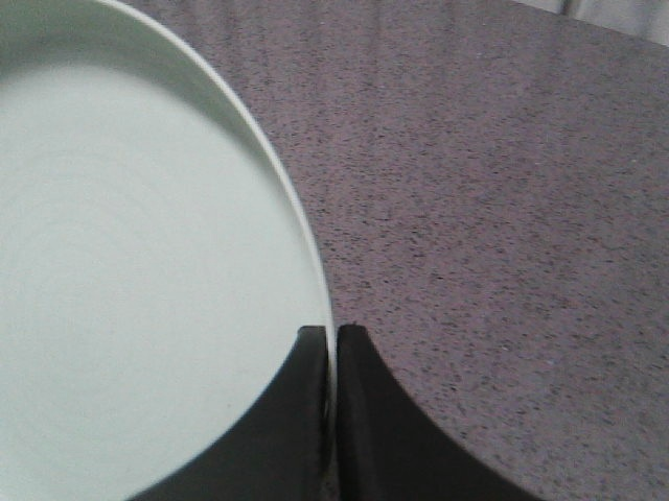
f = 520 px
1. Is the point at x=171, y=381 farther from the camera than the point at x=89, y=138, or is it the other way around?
point at x=89, y=138
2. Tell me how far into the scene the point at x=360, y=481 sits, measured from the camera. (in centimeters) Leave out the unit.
6
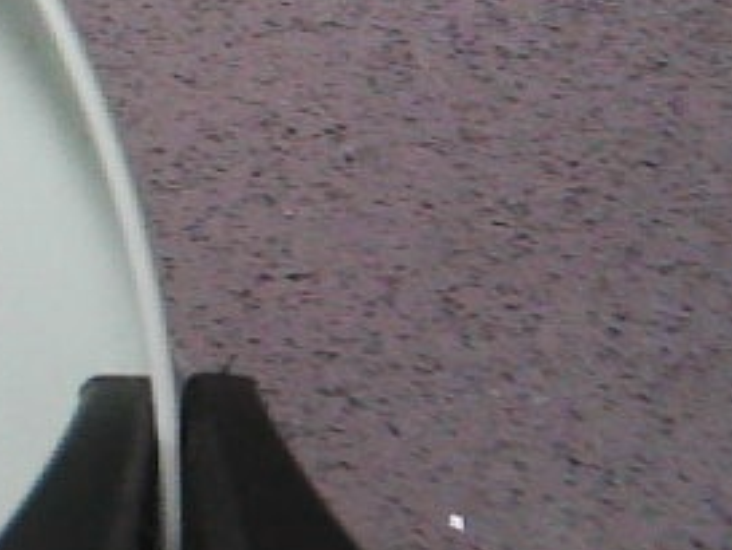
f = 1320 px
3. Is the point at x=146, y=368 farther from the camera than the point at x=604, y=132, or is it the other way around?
point at x=604, y=132
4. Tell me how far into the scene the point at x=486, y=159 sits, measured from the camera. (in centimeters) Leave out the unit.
33
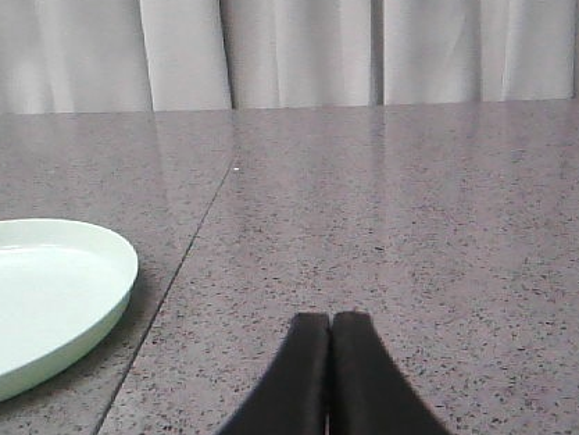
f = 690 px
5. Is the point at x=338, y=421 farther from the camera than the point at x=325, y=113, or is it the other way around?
point at x=325, y=113
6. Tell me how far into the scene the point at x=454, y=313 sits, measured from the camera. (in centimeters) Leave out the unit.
37
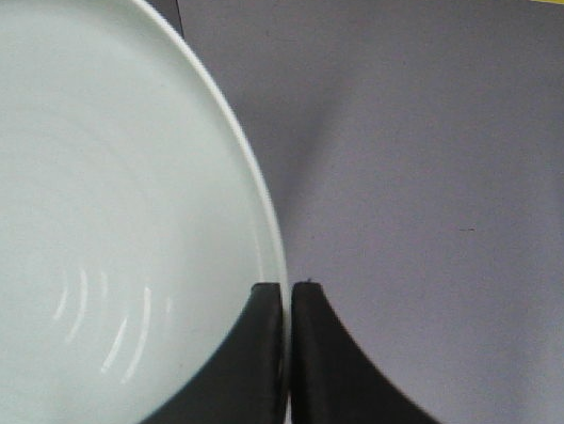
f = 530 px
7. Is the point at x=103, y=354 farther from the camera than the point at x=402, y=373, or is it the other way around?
point at x=402, y=373
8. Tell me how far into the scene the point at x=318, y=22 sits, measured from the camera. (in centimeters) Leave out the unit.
203
